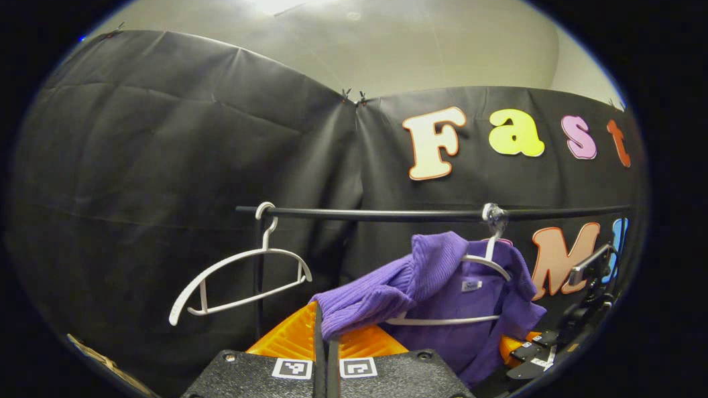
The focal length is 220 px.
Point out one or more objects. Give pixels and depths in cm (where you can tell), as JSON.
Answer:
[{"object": "empty hanger", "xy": [240, 279]}, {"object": "purple shirt", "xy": [461, 306]}, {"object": "black rail", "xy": [381, 214], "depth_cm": 28.0}]

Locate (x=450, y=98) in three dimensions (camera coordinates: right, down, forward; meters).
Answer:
(0.444, -0.500, 0.786)

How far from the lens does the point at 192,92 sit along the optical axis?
382 mm

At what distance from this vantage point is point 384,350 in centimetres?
7.5

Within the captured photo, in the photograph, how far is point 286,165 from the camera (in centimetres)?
62.9

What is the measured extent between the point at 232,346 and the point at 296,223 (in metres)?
0.47

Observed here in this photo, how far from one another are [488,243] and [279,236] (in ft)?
1.65

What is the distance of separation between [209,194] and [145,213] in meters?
0.17

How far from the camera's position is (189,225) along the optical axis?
1.204 feet

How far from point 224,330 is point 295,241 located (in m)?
0.37

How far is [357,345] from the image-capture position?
0.264ft

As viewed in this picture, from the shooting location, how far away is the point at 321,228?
693 mm

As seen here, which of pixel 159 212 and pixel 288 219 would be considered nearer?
pixel 159 212

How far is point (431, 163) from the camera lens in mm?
760

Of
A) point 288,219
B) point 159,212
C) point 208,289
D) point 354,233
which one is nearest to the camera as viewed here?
point 159,212

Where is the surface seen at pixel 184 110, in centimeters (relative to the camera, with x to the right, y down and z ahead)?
(-41.6, -26.1, 36.8)

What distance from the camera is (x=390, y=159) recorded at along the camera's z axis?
2.894 feet

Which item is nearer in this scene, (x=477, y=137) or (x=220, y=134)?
(x=220, y=134)
